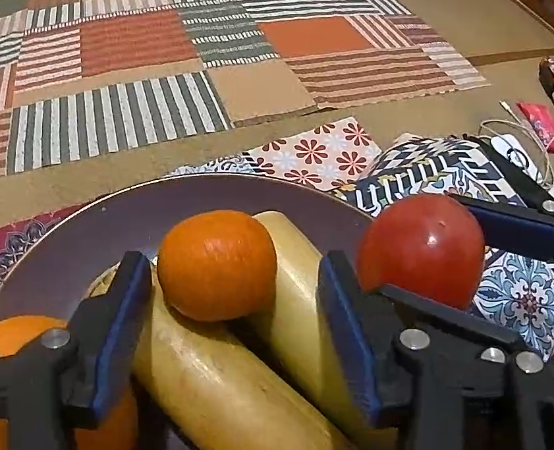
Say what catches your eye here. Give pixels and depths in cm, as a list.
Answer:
- patchwork striped mat (131,76): 52.5 cm
- small orange (217,263): 10.9 cm

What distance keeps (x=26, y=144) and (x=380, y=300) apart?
19.28 inches

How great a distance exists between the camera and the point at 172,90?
0.519 meters

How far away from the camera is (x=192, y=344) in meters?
0.121

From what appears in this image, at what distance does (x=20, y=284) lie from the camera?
0.140m

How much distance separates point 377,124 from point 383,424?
511 mm

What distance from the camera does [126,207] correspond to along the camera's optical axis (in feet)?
0.559

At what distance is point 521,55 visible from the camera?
75.8 centimetres

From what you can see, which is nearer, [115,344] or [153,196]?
[115,344]

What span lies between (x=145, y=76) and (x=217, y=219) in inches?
19.34

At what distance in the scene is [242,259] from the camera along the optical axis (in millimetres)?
111

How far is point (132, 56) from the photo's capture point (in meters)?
0.551

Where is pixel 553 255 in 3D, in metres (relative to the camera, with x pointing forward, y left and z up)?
(0.127, -0.104, -0.016)

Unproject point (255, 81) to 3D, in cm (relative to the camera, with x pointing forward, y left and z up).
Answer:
(55.0, 2.8, 20.3)

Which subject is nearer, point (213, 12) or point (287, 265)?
point (287, 265)

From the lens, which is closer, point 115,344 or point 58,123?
point 115,344

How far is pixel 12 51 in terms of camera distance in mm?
530
